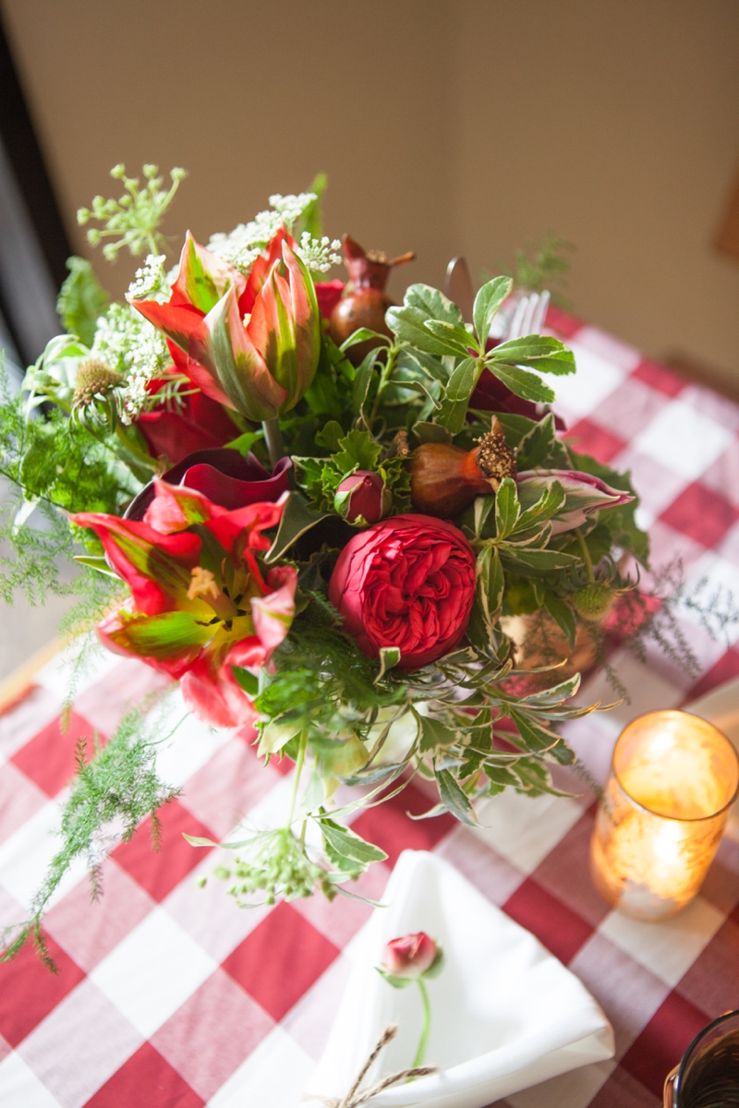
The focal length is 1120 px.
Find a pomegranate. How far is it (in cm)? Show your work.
Location: (364, 297)
Endpoints: (351, 361), (372, 250)
Apparent size = sqrt((372 - 351)^2 + (361 - 250)^2) = 113 px
Real size: about 5.1 cm
Depth = focal length * real size / apparent size = 1120 * 5.1 / 113 = 50.5 cm
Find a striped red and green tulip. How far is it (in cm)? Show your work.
Location: (198, 595)
Endpoints: (155, 482), (246, 721)
Apparent size = sqrt((246 - 155)^2 + (721 - 482)^2) = 256 px
Real size: about 9.4 cm
Depth = focal length * real size / apparent size = 1120 * 9.4 / 256 = 41.1 cm
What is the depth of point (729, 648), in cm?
64.1
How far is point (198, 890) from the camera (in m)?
0.564
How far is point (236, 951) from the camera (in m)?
0.547
